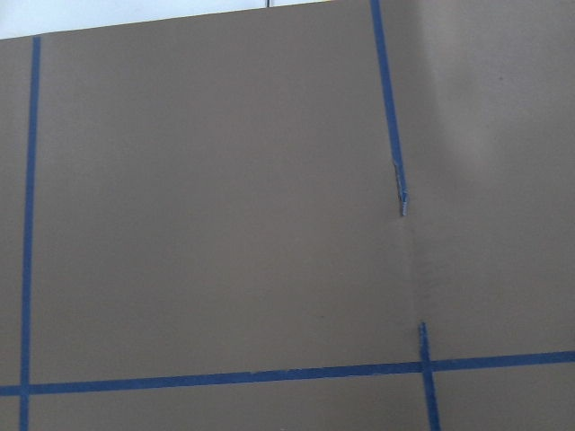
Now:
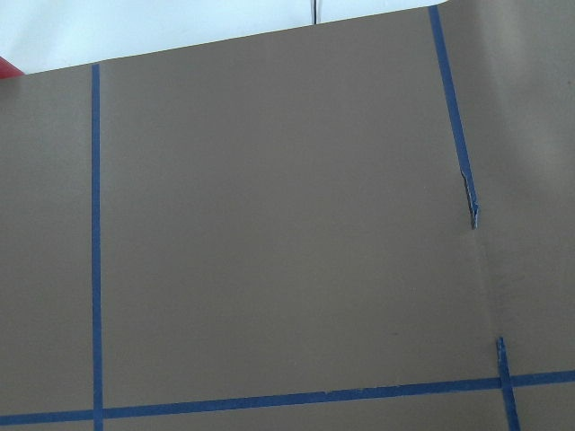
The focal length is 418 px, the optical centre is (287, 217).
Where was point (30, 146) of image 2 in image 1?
out of view
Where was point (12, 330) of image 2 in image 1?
out of view
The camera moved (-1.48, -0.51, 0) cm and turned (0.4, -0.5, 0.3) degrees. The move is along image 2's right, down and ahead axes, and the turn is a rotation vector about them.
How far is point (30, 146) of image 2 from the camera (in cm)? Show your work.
Same point in image 1: out of view, so can't triangulate
Depth by eye: about 50.3 cm
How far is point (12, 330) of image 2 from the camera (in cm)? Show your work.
Same point in image 1: out of view, so can't triangulate
Depth by eye: about 46.1 cm
